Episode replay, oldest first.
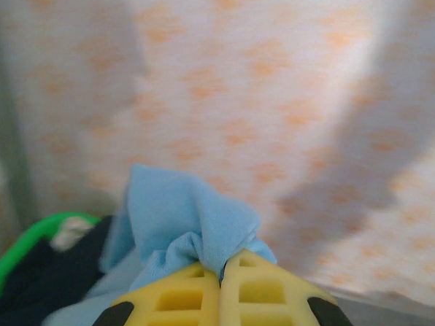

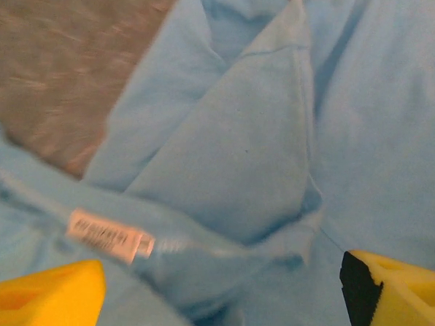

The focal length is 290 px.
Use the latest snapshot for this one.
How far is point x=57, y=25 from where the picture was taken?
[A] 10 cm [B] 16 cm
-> B
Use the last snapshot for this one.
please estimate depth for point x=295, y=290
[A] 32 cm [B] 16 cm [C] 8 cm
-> B
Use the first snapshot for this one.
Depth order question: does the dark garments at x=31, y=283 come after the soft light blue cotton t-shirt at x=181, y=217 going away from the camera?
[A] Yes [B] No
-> A
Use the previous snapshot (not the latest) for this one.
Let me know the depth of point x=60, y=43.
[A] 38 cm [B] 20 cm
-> A
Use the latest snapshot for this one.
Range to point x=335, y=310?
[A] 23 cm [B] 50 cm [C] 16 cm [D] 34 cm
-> C
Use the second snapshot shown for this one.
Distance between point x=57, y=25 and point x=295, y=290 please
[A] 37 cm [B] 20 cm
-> B
